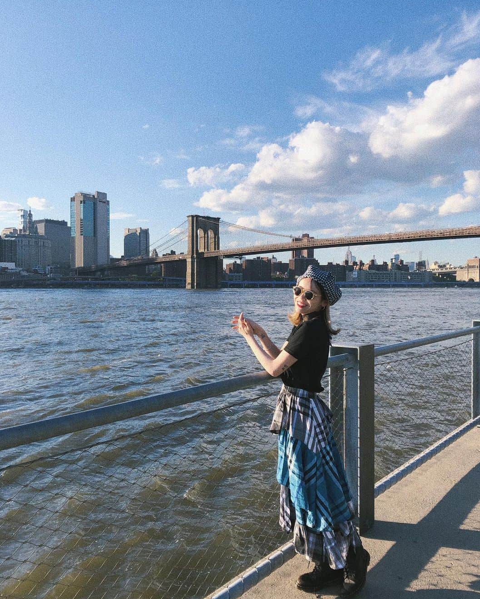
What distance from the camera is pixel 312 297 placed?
187 cm

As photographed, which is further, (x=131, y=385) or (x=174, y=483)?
(x=131, y=385)

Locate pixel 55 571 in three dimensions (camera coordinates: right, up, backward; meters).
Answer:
(-1.16, -1.72, -3.11)

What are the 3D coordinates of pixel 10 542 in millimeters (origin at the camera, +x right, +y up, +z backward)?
(-1595, -1692, -3429)

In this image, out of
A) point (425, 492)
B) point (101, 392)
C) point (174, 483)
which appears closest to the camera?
point (425, 492)

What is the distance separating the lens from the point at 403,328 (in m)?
18.5

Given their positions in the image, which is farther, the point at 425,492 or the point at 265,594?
the point at 425,492

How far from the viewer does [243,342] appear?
1480 centimetres

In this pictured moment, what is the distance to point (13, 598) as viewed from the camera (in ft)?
9.36

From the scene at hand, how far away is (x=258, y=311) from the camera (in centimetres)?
3113

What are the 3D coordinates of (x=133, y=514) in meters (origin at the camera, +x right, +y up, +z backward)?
(-0.81, -1.65, -3.78)

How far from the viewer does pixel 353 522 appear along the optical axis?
2.28 m

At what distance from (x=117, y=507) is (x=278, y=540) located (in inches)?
58.0

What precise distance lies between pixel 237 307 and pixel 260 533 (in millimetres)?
31259

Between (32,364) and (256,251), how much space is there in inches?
1825

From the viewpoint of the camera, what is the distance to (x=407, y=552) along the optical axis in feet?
6.99

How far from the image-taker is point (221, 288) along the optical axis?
7630 centimetres

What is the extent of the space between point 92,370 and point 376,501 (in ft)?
28.0

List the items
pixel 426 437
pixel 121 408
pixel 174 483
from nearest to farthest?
pixel 121 408, pixel 174 483, pixel 426 437

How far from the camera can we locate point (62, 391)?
826cm

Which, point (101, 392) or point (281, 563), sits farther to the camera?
point (101, 392)

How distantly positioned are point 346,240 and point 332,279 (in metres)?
52.6

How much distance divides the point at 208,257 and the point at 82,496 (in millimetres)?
64559
